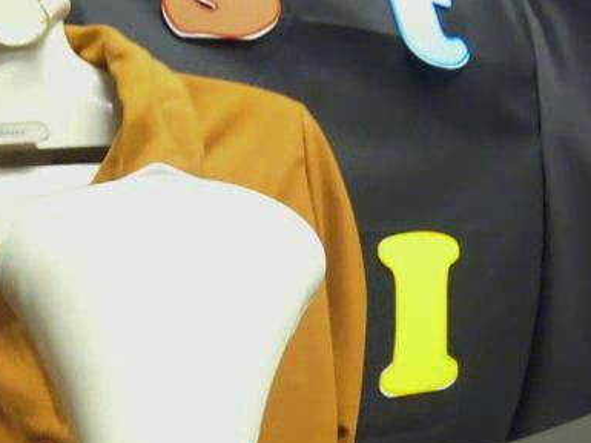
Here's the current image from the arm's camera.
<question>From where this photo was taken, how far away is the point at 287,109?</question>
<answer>32.7 cm</answer>
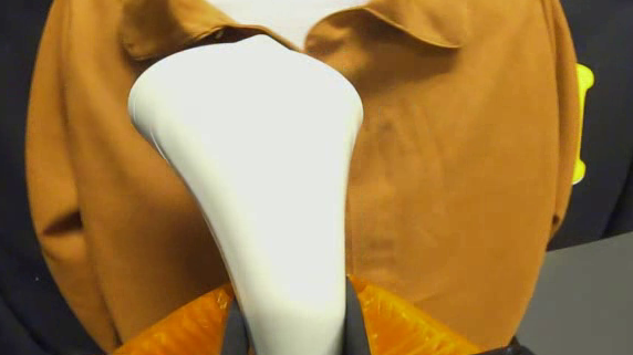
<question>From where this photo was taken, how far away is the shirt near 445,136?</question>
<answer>21.7 cm</answer>
